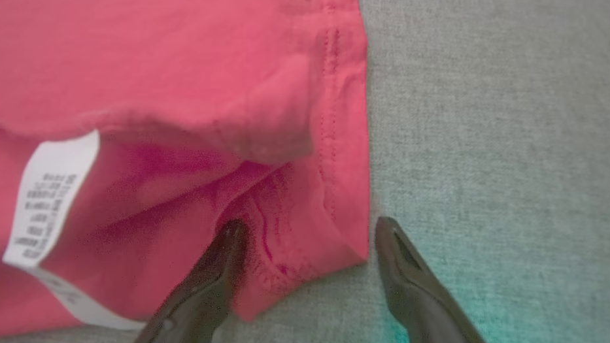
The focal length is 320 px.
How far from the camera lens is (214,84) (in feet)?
0.429

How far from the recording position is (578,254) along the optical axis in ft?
0.312

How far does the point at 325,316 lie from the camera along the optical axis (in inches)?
3.52

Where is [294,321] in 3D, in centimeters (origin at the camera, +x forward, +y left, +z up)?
(8.9, 0.3, -4.3)

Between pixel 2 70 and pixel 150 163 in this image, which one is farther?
pixel 2 70

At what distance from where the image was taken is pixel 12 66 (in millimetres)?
148

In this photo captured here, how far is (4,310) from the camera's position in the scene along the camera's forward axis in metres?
0.089

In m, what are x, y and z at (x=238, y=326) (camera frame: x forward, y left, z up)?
(0.089, 0.019, -0.045)

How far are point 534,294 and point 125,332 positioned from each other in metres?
0.120

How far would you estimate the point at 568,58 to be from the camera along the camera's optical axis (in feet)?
0.465

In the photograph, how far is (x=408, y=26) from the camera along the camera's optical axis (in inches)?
6.07

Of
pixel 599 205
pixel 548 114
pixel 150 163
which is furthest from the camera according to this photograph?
pixel 548 114

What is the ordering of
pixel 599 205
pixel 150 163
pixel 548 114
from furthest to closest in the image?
1. pixel 548 114
2. pixel 599 205
3. pixel 150 163

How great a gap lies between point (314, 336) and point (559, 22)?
182 mm

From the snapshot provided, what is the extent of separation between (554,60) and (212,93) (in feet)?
0.476

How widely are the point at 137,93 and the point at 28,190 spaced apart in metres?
0.065

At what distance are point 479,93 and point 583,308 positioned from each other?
0.274 ft

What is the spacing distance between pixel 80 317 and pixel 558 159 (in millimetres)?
159

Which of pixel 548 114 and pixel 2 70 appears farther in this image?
pixel 2 70

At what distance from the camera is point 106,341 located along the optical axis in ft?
0.286

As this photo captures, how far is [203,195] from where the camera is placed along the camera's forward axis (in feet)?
0.314

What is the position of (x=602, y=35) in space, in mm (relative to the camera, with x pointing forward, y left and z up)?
(151, -140, 64)
